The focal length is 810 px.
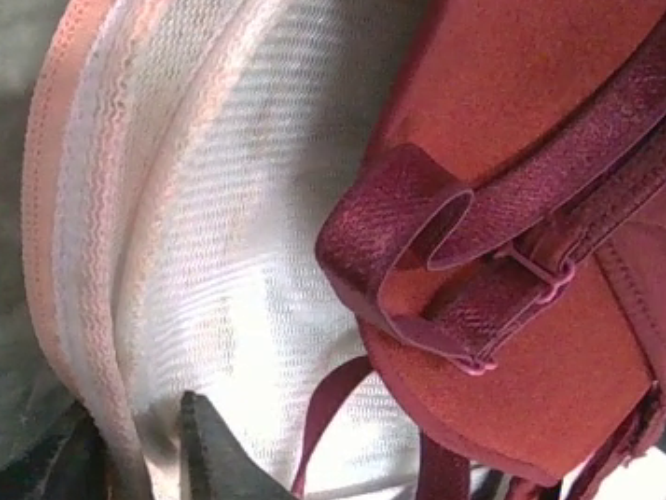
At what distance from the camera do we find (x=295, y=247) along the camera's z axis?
0.154 meters

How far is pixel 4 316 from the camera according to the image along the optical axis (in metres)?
0.123

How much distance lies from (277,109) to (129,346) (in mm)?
45

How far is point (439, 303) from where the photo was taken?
0.148 metres

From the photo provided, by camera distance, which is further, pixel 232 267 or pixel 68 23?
pixel 232 267

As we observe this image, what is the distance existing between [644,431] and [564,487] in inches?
0.82

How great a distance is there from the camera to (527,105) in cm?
14.2

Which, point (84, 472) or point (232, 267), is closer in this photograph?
point (84, 472)

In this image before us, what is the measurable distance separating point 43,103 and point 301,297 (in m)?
0.069

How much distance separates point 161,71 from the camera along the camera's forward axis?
0.369 feet

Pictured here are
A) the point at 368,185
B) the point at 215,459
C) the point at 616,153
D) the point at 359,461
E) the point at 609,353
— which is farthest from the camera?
the point at 359,461

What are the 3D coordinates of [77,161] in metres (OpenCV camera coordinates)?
(-0.035, -0.012, 0.109)

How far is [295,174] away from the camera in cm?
14.6

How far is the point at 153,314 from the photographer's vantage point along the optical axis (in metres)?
0.130

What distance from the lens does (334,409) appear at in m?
0.178

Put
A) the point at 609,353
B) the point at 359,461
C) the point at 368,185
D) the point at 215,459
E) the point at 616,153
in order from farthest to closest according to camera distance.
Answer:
the point at 359,461 > the point at 609,353 > the point at 616,153 > the point at 368,185 > the point at 215,459

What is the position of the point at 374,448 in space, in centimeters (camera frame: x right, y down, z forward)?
(0.9, 4.8, 19.7)

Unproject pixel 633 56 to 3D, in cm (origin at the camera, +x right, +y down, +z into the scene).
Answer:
(4.9, -3.2, 14.9)

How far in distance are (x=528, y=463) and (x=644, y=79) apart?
74mm

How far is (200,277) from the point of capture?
138 millimetres

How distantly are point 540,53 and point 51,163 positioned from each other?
3.14 inches

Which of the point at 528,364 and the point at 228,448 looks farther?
the point at 528,364

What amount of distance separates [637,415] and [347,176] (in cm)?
8.7
